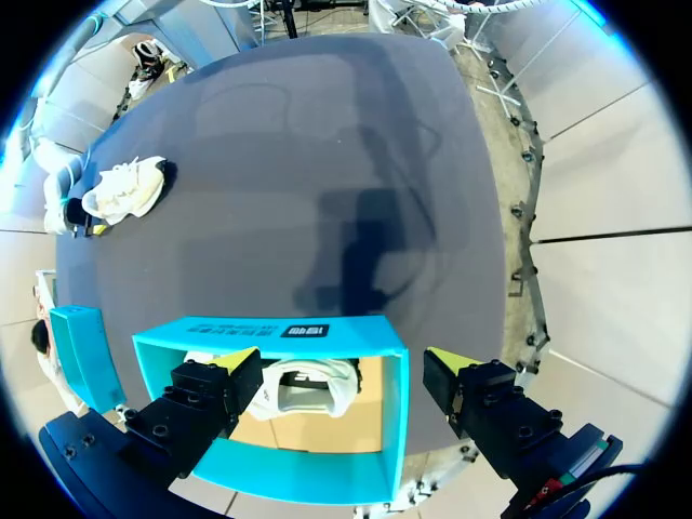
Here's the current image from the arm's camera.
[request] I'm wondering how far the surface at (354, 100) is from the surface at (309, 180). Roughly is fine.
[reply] approximately 18 centimeters
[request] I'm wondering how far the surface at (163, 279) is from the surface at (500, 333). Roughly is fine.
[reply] approximately 66 centimeters
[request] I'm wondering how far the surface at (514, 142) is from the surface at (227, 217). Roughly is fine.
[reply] approximately 170 centimeters
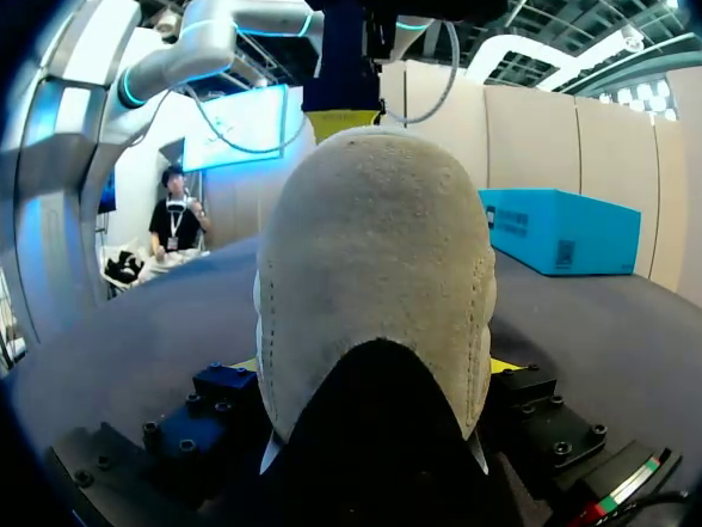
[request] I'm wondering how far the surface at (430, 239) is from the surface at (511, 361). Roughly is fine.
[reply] approximately 15 centimeters
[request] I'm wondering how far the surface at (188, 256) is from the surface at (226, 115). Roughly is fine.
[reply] approximately 123 centimeters
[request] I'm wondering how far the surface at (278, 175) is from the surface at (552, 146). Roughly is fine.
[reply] approximately 222 centimeters
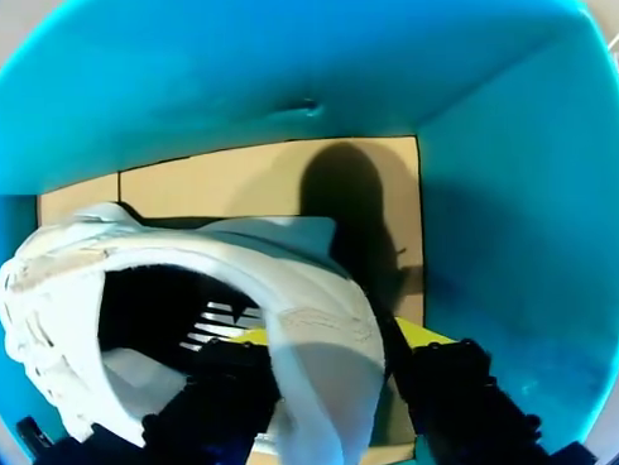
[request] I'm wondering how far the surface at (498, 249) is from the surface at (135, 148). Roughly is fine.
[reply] approximately 18 centimeters
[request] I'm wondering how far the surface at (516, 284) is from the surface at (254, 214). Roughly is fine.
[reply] approximately 14 centimeters
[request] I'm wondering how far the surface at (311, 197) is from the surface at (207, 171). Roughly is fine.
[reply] approximately 7 centimeters
